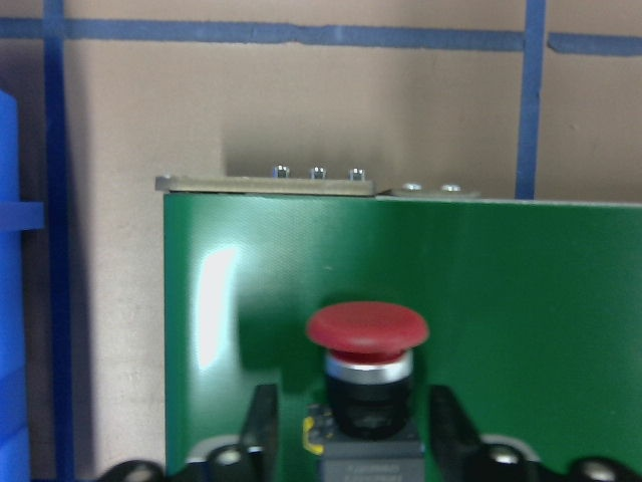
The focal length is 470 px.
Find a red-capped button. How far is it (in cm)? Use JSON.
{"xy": [357, 326], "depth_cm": 15.2}
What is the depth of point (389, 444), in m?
0.149
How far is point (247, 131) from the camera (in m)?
0.238
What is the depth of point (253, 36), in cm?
23.3
